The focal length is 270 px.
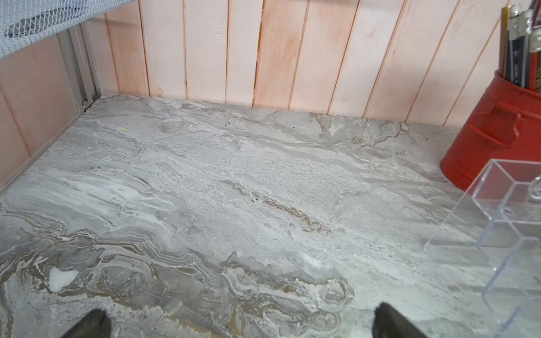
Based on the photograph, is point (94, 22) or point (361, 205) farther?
point (94, 22)

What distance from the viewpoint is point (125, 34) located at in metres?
0.405

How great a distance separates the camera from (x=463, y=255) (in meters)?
0.275

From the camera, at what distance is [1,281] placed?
178mm

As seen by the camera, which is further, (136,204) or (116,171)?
(116,171)

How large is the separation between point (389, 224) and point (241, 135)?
20.4cm

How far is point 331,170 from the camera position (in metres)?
0.344

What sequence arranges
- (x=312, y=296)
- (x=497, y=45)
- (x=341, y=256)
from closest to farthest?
1. (x=312, y=296)
2. (x=341, y=256)
3. (x=497, y=45)

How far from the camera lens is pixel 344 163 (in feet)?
1.180

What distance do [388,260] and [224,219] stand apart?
0.498ft

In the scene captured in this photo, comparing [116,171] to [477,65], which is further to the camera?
[477,65]

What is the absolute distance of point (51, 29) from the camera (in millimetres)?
215

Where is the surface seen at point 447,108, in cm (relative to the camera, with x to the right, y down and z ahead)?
(30.8, -10.0, 51.5)

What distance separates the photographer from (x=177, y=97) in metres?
0.466

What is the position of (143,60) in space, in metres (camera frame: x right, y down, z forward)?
(-0.214, -0.171, 0.428)

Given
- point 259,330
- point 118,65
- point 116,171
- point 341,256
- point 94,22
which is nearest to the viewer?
point 259,330

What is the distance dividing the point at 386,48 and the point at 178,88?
0.349m

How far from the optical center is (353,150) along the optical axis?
384 mm

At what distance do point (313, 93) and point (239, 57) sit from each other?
141 mm

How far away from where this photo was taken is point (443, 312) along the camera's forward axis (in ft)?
0.745

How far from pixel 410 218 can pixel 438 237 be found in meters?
0.028

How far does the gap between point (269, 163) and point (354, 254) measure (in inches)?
5.34

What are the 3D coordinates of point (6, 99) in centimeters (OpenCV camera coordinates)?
(-31.7, -7.8, 28.5)
